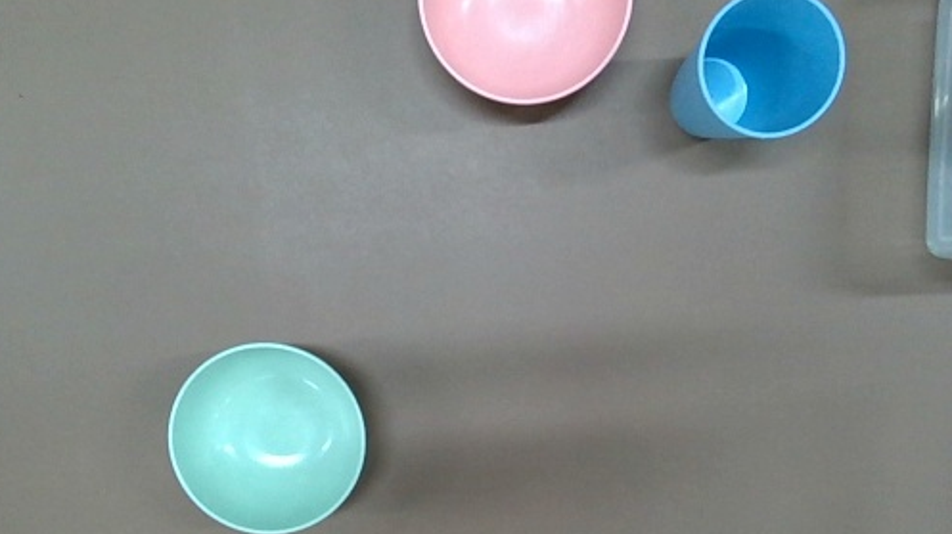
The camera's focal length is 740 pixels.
<question>Exceeds 7 cm in width: the green bowl at x=265, y=422? Reply YES or NO.</question>
<answer>YES</answer>
<question>distance from camera to the green bowl at x=265, y=422? Measure in centimetres.</question>
<answer>around 55.8 cm</answer>
<question>Along the viewing direction, how far away is the blue cup at x=763, y=75? Measure in centimetres.</question>
<answer>around 49.3 cm</answer>
